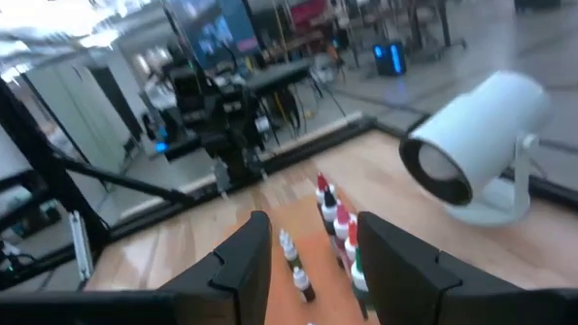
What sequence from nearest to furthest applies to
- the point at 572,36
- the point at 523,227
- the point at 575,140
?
1. the point at 523,227
2. the point at 575,140
3. the point at 572,36

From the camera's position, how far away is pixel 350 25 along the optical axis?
470.3 cm

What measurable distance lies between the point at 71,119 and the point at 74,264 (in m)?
4.042

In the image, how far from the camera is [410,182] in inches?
21.66

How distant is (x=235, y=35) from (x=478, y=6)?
4585 mm

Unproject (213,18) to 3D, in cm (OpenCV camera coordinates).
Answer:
(-31.3, -59.2, 130.3)

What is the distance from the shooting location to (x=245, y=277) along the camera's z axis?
65mm

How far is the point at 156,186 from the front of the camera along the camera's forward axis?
0.731m

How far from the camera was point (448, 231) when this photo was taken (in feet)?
1.376

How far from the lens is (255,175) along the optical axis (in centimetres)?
77.0

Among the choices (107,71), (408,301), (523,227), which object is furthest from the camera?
(107,71)

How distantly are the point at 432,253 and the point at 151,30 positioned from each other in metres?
5.212

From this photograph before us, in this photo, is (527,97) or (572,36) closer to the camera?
(527,97)

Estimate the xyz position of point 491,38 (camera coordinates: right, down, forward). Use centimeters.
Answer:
(278.1, -171.1, 438.1)

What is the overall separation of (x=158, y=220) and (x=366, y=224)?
0.739 metres

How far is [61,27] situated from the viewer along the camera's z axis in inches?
164.92

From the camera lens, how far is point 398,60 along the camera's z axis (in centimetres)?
426.5

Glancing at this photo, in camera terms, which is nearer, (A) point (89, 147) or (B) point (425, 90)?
(B) point (425, 90)

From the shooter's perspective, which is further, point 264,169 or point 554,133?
point 554,133

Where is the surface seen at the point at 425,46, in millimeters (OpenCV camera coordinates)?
(1975, -1693, 4624)

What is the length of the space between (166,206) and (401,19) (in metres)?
4.939

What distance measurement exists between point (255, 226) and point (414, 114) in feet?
10.391

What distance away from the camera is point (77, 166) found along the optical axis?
2.164ft
